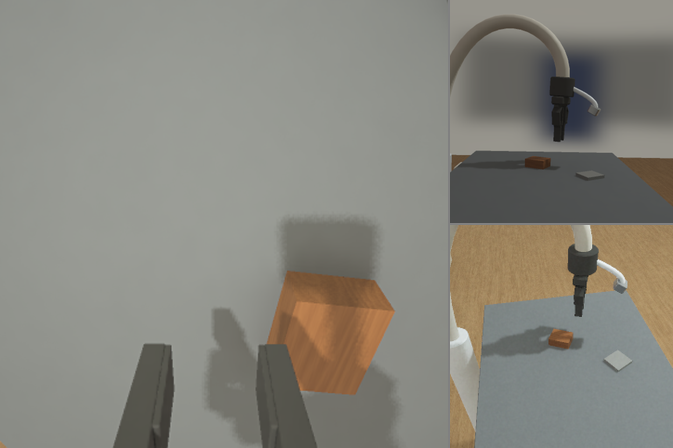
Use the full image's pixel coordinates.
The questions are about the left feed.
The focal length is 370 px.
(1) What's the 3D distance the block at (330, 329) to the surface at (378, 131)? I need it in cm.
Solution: 9.4
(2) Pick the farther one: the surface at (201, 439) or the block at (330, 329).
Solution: surface at (201, 439)
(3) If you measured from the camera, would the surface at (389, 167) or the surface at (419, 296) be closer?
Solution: surface at (389, 167)
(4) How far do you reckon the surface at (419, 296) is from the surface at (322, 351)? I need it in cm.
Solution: 6.4
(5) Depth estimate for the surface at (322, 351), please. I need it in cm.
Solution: 18.7
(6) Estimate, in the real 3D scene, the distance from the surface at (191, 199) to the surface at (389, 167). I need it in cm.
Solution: 9.0
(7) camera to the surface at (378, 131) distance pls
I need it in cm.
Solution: 15.9
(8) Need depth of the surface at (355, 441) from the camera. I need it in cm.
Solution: 26.4
